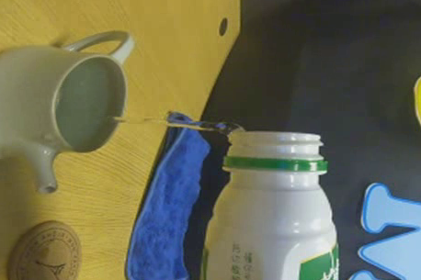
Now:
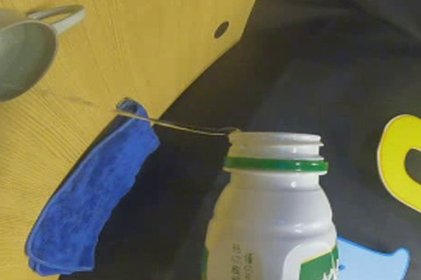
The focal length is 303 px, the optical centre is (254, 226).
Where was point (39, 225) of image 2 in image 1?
[132, 251]
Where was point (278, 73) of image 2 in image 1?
[298, 55]
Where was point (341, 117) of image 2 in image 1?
[369, 87]
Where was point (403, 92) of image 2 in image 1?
[415, 52]
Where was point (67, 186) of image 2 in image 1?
[147, 210]
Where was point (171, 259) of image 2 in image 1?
hidden
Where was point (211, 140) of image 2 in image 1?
hidden
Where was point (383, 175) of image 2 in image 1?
out of view
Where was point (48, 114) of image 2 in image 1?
[114, 148]
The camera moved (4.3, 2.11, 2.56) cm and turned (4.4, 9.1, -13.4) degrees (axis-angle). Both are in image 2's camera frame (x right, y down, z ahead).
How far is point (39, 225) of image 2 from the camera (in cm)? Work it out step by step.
Same point in image 1: (132, 251)
Lens distortion: too large to triangulate
Estimated depth ≈ 29.3 cm
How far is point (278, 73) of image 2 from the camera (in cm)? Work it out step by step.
Same point in image 1: (298, 55)
Lens distortion: too large to triangulate
Estimated depth ≈ 59.0 cm
